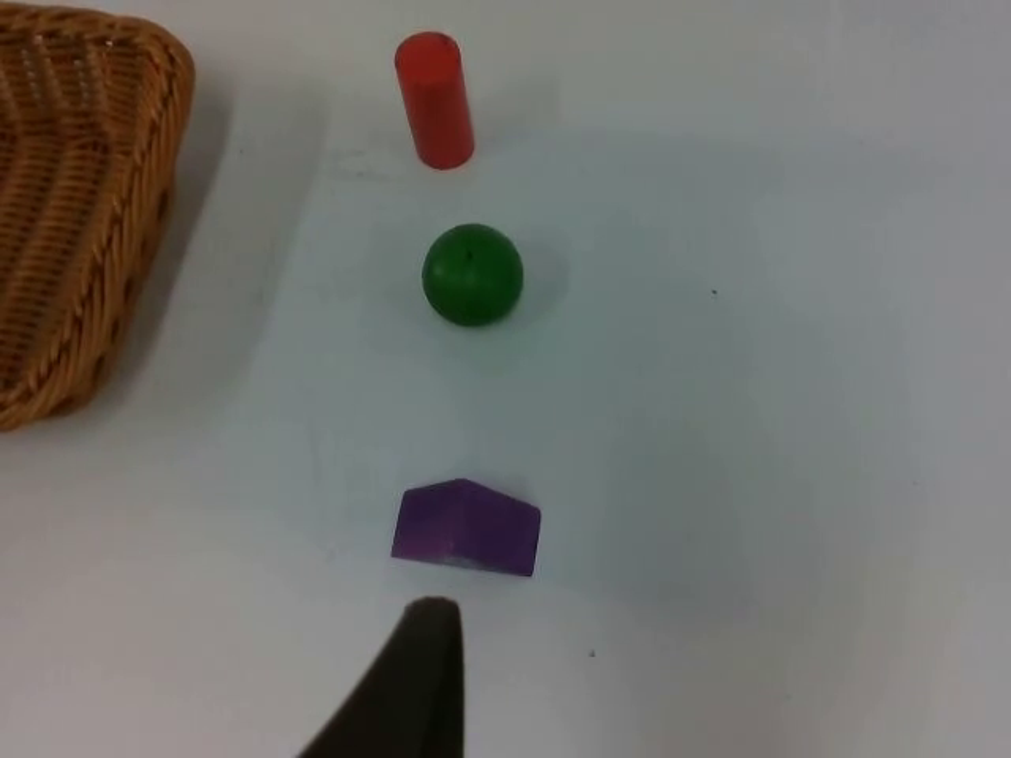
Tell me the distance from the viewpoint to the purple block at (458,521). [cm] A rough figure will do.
That's 37 cm.
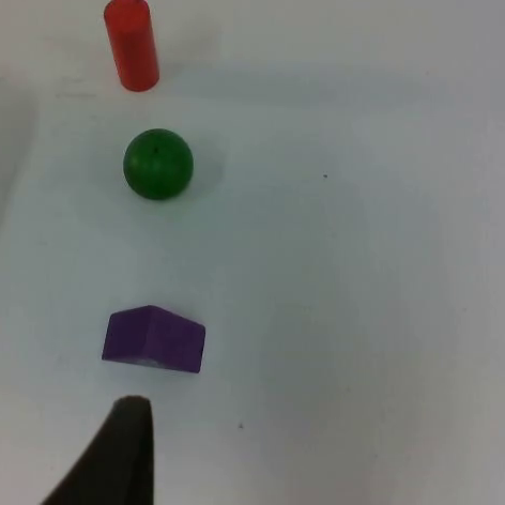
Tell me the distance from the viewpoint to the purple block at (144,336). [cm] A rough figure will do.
That's 36 cm.
